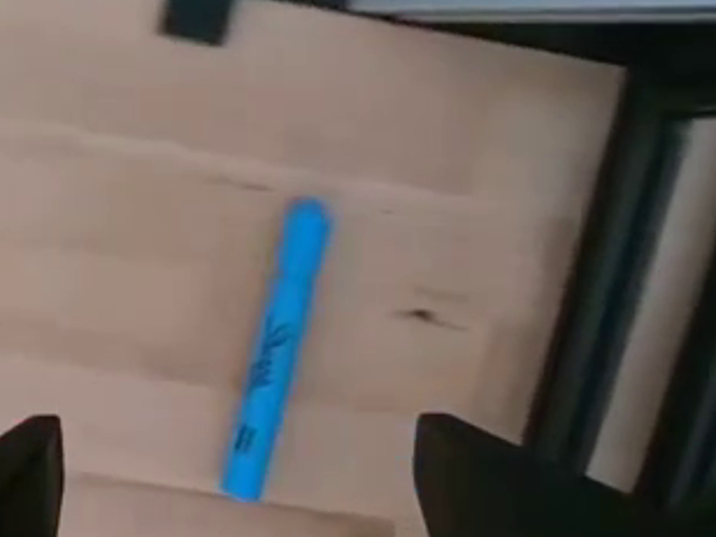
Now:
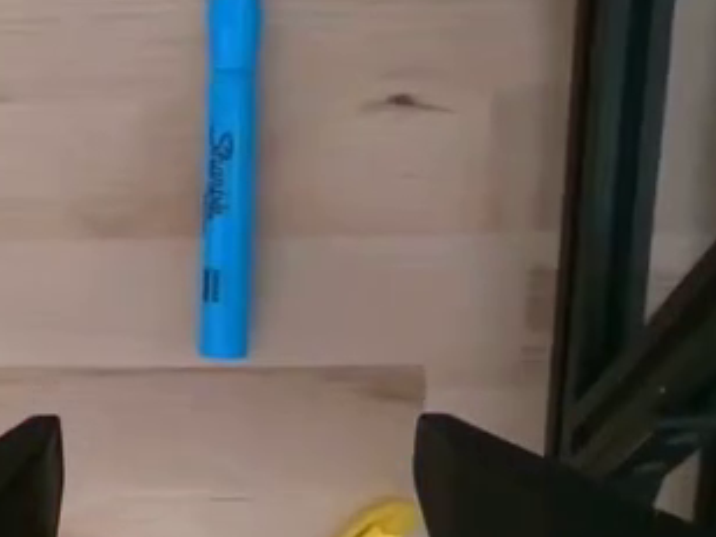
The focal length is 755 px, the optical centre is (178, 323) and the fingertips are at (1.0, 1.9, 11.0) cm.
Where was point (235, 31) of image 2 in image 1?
[305, 246]
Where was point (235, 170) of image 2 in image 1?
[284, 355]
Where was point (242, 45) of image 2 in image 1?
[309, 258]
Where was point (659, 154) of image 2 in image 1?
[609, 398]
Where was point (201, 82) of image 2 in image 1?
[264, 269]
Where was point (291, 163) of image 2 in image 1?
[324, 347]
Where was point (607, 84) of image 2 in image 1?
[581, 342]
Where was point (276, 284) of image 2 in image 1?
[293, 440]
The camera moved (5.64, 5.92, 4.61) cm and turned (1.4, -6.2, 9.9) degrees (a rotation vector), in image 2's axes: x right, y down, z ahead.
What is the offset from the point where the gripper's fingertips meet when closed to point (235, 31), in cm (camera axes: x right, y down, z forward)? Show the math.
In image 1: (305, 246)
Lens distortion: small
With the camera's turn undone = (305, 246) rotated by (-1.4, 6.2, -9.9) degrees = (376, 235)
Shift in y = 235 - 31 = 204 px
Pixels from centre = 235 - 323 = -88 px
Depth = (focal length * move down - pixels from centre * move ahead) / shift = (755 * 5.92 - (-88) * 4.61) / 204 = (4469.6 - (-405.68)) / 204 = 4875.28 / 204 = 23.9 cm
Right of the camera = (x - centre x) * depth / focal length = (235 - 178) * 23.9 / 755 = 1.8 cm
Down from the camera = (y - centre y) * depth / focal length = (31 - 323) * 23.9 / 755 = -9.2 cm
Offset = (right, down, depth) - fingertips = (1.8, -9.2, 23.9) - (1.0, 1.9, 11.0) = (0.8, -11.1, 12.9) cm
Would the fingertips close on that exact spot? no
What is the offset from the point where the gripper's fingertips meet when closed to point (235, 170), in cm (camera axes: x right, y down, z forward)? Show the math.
In image 1: (284, 355)
Lens distortion: small
With the camera's turn undone = (284, 355) rotated by (-1.4, 6.2, -9.9) degrees = (374, 348)
Shift in y = 348 - 170 = 178 px
Pixels from centre = 348 - 323 = 25 px
Depth = (focal length * move down - pixels from centre * move ahead) / shift = (755 * 5.92 - 25 * 4.61) / 178 = (4469.6 - 115.25) / 178 = 4354.35 / 178 = 24.5 cm
Right of the camera = (x - centre x) * depth / focal length = (235 - 178) * 24.5 / 755 = 1.8 cm
Down from the camera = (y - centre y) * depth / focal length = (170 - 323) * 24.5 / 755 = -5.0 cm
Offset = (right, down, depth) - fingertips = (1.8, -5.0, 24.5) - (1.0, 1.9, 11.0) = (0.8, -6.9, 13.5) cm
Would the fingertips close on that exact spot? no
